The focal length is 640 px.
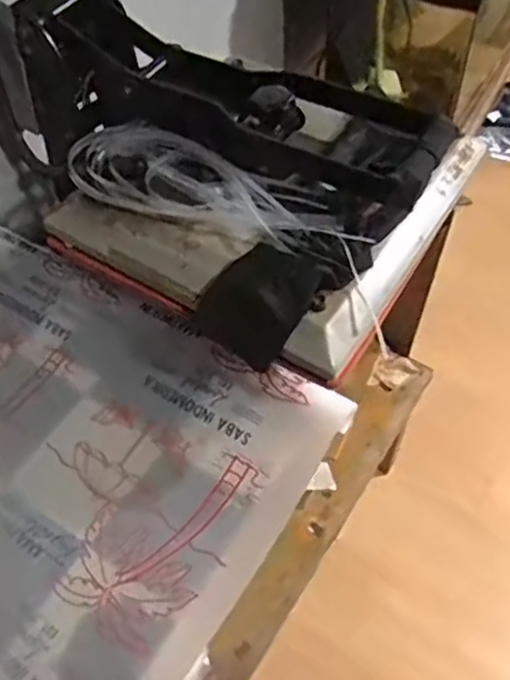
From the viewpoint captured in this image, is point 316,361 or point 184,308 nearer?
point 316,361

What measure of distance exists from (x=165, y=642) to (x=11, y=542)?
0.670 ft

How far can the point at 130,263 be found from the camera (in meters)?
0.69

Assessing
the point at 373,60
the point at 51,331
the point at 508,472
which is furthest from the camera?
the point at 508,472

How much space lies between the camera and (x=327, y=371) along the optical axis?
0.61 m

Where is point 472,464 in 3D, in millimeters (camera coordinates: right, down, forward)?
(627, 359, 1875)

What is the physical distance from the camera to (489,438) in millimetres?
1849

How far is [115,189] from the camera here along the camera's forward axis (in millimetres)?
702

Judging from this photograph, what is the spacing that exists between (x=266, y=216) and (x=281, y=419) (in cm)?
22.8

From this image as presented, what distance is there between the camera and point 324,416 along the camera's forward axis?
735 millimetres

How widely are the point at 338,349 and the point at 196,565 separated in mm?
272

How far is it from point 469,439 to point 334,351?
1.40 metres

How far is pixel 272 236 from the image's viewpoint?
65.9 centimetres

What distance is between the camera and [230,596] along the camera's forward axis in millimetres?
661

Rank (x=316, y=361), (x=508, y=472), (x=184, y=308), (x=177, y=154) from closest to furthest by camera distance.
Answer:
(x=316, y=361) < (x=184, y=308) < (x=177, y=154) < (x=508, y=472)

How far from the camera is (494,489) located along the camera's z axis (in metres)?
1.83

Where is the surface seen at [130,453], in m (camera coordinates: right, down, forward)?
(-0.145, 0.131, 0.746)

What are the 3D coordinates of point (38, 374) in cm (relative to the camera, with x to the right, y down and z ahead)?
(-27.7, 4.3, 81.7)

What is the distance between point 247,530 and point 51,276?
0.44 m

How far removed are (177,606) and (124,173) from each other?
0.46m

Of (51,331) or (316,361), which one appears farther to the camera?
(51,331)

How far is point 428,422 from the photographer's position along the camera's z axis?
195.1 cm

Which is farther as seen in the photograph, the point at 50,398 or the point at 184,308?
the point at 50,398
